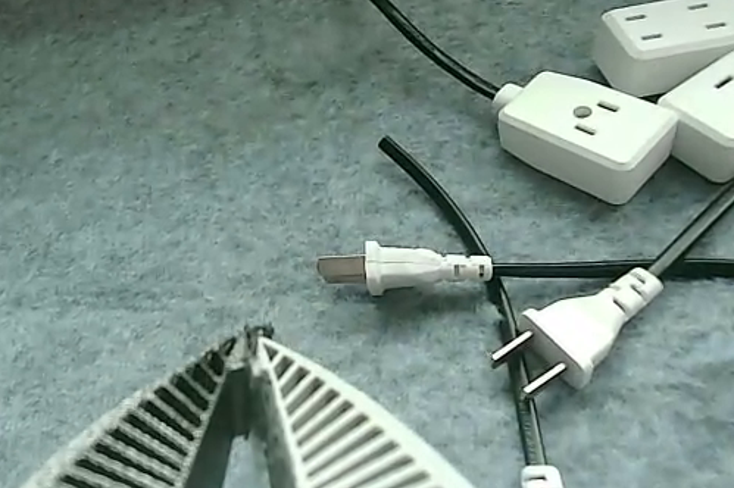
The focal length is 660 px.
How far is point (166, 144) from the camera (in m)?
0.29
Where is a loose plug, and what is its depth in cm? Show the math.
Location: (406, 272)
Edge pixels: (318, 268), (492, 268)
Size in pixels = 492 - 318 = 174 px
Physical size ≈ 5.3 cm
Distance = focal length * physical size / size in pixels = 660 * 5.3 / 174 = 20.1 cm
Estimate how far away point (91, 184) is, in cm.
29.0
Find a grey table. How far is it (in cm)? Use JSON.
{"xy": [22, 184], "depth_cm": 30.2}
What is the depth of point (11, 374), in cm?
23.9
